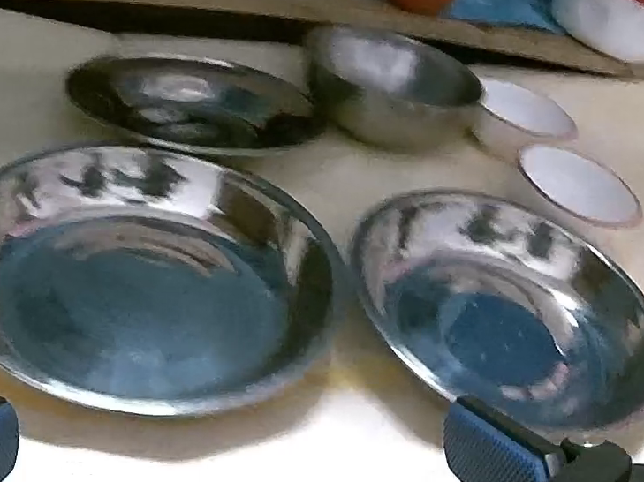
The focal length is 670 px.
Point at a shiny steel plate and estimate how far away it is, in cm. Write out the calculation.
Pixel: (201, 107)
Edge pixels: (66, 87), (323, 124)
Apparent size = sqrt((323 - 66)^2 + (124 - 87)^2) = 260 px
Real size ≈ 15.8 cm
Depth = focal length * real size / apparent size = 670 * 15.8 / 260 = 40.7 cm
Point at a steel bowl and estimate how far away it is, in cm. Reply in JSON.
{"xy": [127, 278], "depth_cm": 28.7}
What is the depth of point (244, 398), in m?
0.218
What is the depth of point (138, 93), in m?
0.424
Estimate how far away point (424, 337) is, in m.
0.289
